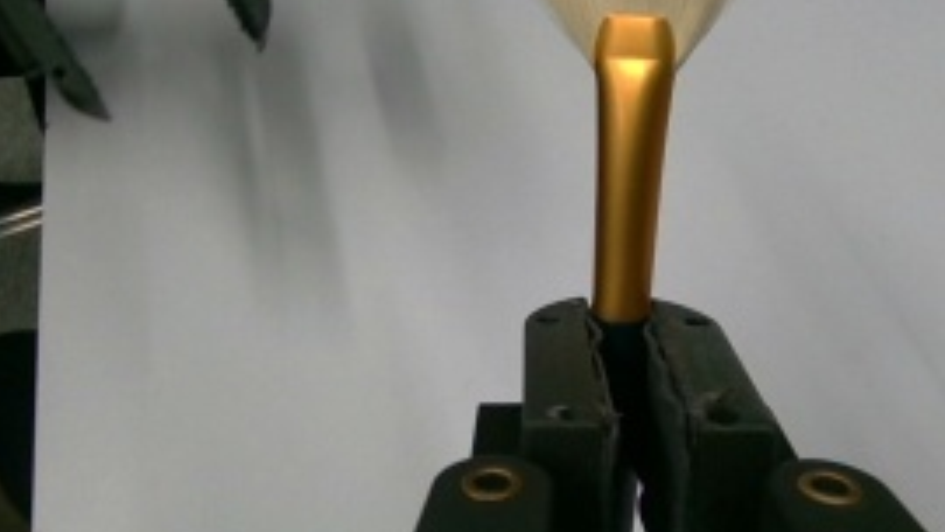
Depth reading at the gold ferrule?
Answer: Around 0.08 metres.
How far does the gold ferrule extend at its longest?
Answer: Around 0.04 metres.
